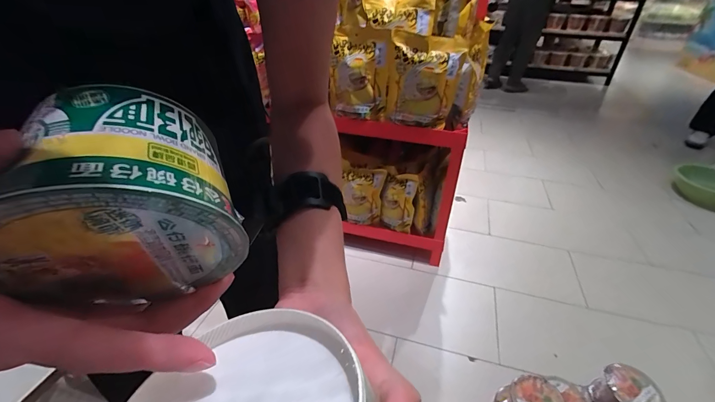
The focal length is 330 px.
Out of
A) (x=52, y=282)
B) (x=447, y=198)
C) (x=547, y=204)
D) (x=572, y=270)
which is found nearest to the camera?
(x=52, y=282)

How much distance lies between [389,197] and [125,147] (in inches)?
43.47

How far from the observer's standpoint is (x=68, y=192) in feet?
0.325

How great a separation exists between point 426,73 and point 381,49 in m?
0.146

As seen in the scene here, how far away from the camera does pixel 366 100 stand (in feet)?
3.319

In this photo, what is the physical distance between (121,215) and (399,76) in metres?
0.926

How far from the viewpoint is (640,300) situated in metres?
1.167

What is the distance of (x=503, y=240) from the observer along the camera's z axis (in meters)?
1.440

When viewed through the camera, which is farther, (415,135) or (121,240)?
(415,135)

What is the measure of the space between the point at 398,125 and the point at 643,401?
86.6 centimetres

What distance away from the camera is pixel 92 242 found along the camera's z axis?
122mm

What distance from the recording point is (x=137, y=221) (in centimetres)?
11.9

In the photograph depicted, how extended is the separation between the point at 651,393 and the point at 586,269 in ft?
2.432

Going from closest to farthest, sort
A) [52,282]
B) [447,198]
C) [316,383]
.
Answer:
[316,383], [52,282], [447,198]

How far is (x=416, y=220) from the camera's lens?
122.4cm

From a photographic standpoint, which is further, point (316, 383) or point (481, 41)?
point (481, 41)

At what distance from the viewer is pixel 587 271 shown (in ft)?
4.233

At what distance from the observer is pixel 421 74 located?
3.007 feet

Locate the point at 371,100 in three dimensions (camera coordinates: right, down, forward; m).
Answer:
(0.044, -0.308, 1.012)

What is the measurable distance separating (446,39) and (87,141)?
0.931 metres

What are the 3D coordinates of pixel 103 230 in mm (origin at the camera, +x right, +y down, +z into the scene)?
(-91, 11, 118)

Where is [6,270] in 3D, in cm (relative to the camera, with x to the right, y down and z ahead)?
(-12.9, 2.6, 12.1)

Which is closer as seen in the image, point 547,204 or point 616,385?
point 616,385
